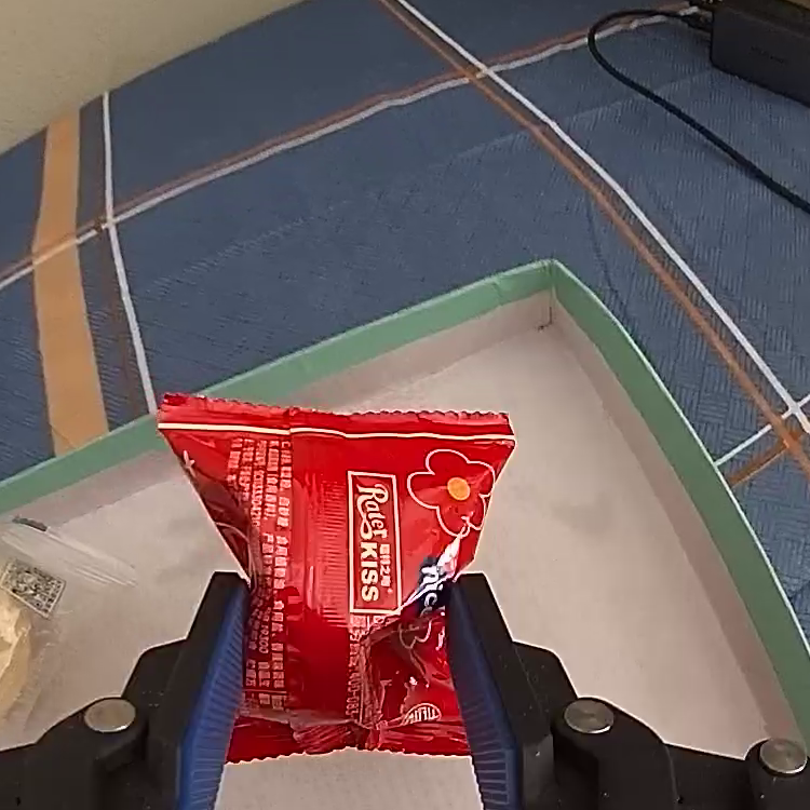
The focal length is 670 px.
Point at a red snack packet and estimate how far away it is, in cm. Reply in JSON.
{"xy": [346, 530], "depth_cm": 11.7}
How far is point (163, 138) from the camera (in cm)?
33.7
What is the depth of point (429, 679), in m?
0.114
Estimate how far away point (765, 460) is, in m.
0.176
